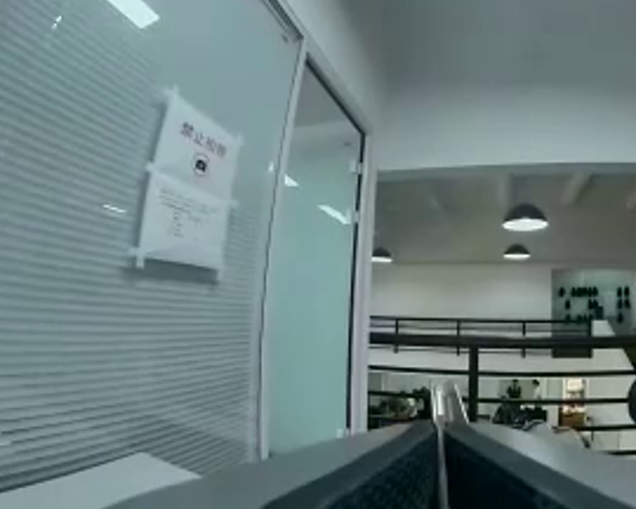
Guess how far point x=300, y=71 is from the lens. Measure in m.

Roughly 1.61 m

Which of the two, point x=615, y=109 or point x=411, y=286, is further from the camera?

Point x=411, y=286

What is the direct line distance between point x=250, y=404 and point x=411, y=286? Measure in m.

Roughly 3.16 m

Depth reading at point x=594, y=262? Measure in m.

Roughly 3.22 m

What's the depth of point x=166, y=69 in this frame? Measure in m.

Roughly 1.00 m

What's the spatial distance between point x=356, y=260 and point x=166, y=69? Measure in m.

Roughly 1.66 m

